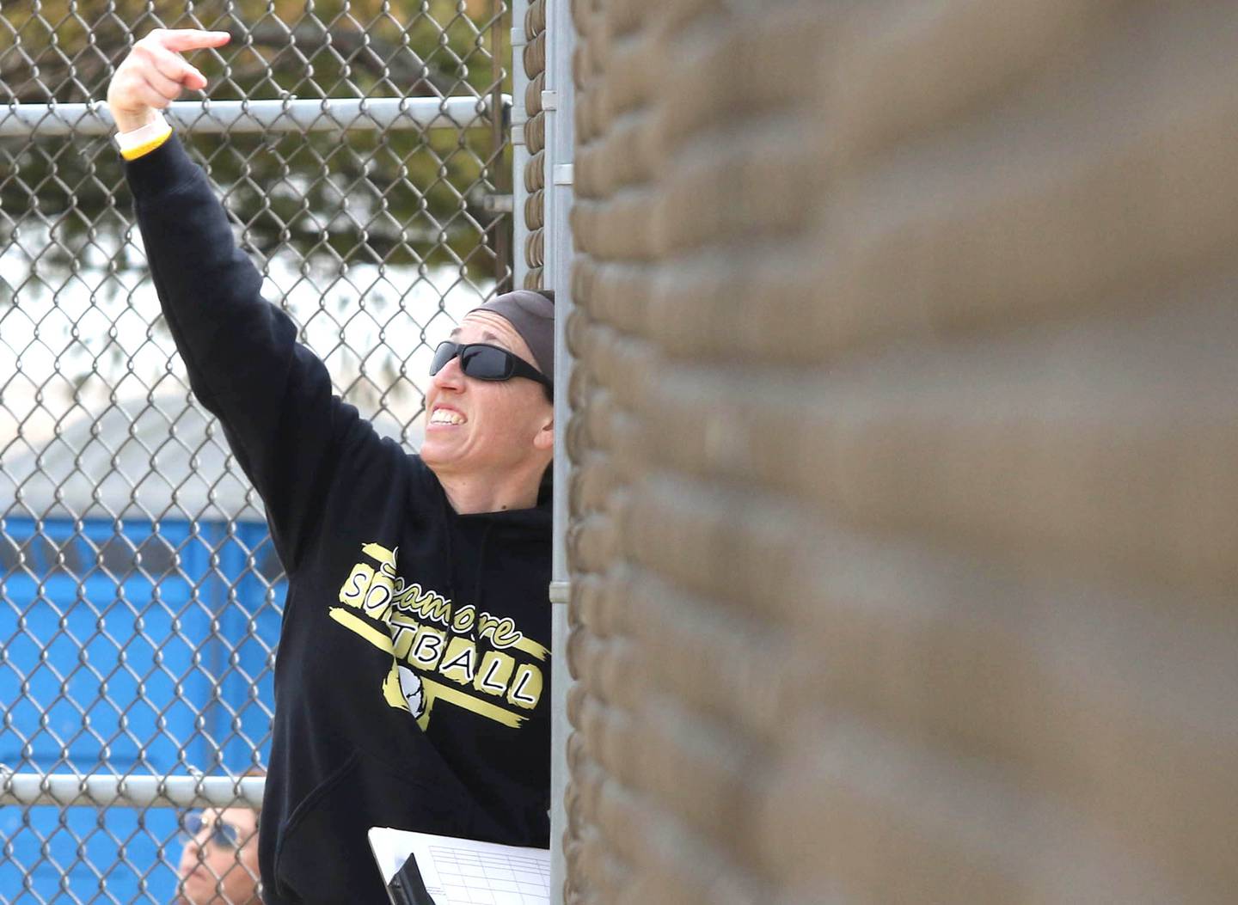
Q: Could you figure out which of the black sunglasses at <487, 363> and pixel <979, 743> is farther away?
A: the black sunglasses at <487, 363>
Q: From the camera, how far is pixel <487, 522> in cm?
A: 269 centimeters
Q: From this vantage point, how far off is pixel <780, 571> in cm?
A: 130 centimeters
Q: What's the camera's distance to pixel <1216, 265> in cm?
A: 115 centimeters
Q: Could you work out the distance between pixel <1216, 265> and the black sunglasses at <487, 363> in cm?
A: 163 centimeters
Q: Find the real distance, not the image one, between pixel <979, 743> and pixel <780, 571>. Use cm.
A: 16 centimeters
